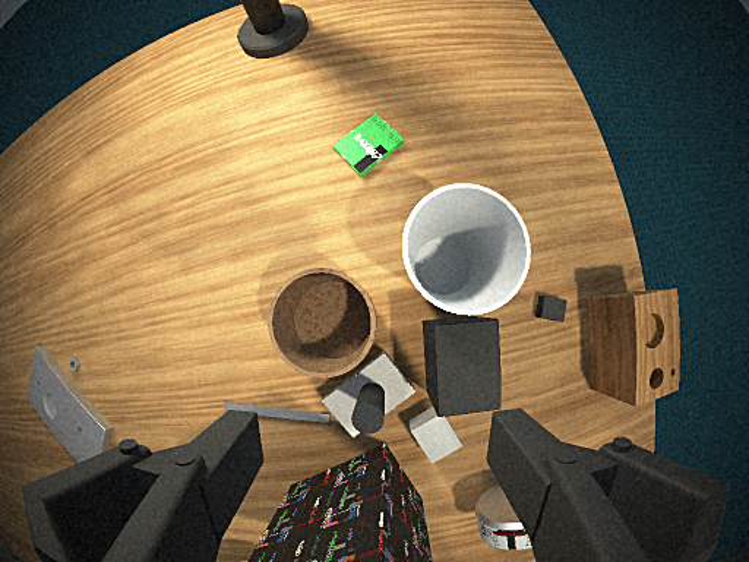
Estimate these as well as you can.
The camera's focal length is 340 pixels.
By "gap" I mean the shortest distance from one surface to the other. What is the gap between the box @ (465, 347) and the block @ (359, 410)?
about 1.1 cm
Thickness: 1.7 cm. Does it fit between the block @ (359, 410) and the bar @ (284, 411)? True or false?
false
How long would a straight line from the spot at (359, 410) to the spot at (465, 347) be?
about 8.5 cm
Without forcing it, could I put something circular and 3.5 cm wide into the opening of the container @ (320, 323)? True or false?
true
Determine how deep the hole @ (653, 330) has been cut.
about 1.0 cm
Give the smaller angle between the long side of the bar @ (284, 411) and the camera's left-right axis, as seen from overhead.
about 2°
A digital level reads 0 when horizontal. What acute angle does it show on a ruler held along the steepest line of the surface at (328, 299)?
about 0°
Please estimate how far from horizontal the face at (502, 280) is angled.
about 83°
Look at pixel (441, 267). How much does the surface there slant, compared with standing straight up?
about 90°
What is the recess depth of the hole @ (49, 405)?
about 0.6 cm
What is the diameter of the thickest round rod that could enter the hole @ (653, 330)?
about 3.0 cm
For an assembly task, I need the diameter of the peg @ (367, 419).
about 2.2 cm
